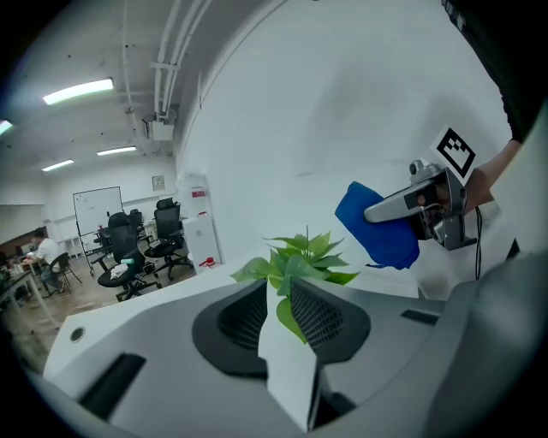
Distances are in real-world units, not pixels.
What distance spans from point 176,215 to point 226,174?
168.5cm

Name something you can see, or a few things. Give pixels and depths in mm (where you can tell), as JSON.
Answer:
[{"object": "whiteboard", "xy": [97, 210]}, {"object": "small framed sign", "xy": [158, 182]}, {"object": "red label", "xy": [199, 195], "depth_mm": 1179}]

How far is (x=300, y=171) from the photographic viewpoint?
441mm

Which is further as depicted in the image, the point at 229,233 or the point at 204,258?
the point at 204,258

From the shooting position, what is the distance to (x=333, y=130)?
1.062ft

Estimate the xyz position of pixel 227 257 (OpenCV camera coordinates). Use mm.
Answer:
(-464, 396, 1182)

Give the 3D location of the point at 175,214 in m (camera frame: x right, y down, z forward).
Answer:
(-1.680, -0.049, 1.881)

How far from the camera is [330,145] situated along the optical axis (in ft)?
1.121

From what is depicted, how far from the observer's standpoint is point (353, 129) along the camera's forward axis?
0.285m

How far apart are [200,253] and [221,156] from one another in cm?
94.9

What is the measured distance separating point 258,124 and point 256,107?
102 millimetres

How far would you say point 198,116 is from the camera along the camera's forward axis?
1230mm

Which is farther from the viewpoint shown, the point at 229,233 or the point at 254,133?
the point at 229,233

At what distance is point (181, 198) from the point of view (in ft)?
3.680

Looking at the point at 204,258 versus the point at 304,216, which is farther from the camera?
the point at 204,258

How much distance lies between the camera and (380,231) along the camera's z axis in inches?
6.36

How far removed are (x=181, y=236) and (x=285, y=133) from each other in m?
2.021

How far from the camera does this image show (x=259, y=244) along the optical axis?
2.344ft
